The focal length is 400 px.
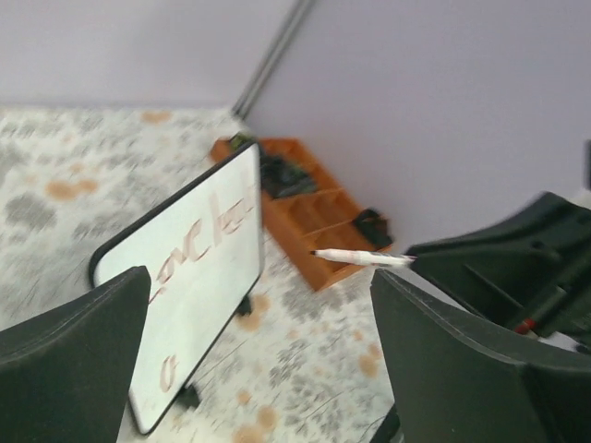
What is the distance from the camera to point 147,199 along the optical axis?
608 millimetres

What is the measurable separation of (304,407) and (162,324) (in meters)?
0.254

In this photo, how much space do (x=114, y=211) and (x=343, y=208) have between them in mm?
504

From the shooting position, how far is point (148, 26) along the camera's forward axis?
25.80 inches

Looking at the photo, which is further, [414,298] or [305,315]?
[305,315]

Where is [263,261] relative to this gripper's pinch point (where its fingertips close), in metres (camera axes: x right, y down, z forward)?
(-0.036, 0.041, 0.451)

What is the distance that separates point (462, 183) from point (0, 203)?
76.3 centimetres

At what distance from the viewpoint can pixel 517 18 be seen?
27.27 inches

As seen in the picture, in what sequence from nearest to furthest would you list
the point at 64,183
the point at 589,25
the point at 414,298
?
the point at 414,298 < the point at 64,183 < the point at 589,25

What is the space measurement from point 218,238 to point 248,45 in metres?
0.593

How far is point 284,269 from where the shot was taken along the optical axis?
2.240 feet

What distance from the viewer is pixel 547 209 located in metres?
0.295

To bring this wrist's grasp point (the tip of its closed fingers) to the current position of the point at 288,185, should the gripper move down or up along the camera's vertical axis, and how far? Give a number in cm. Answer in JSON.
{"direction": "up", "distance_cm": 8.7}

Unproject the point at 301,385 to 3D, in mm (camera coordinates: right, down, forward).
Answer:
(7, 223, 539)

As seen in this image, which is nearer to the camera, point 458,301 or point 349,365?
point 458,301

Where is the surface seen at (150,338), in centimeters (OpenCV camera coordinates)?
(-13.0, 10.4, 34.5)

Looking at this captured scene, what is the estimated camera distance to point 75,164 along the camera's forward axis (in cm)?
57.3

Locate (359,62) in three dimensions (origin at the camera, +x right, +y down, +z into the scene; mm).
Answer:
(133, -334, 847)

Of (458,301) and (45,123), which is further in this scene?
(45,123)

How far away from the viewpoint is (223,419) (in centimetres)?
44.3

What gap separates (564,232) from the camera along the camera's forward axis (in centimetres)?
27.7

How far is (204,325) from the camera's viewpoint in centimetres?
44.5

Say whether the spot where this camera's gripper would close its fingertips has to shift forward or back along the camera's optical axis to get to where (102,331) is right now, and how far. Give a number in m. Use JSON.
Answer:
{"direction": "back", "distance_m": 0.047}

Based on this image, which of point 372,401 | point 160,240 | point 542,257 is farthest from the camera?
point 372,401

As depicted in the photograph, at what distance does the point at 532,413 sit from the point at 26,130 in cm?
68.5

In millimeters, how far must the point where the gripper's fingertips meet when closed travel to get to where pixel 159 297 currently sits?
235

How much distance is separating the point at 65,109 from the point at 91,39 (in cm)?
12.7
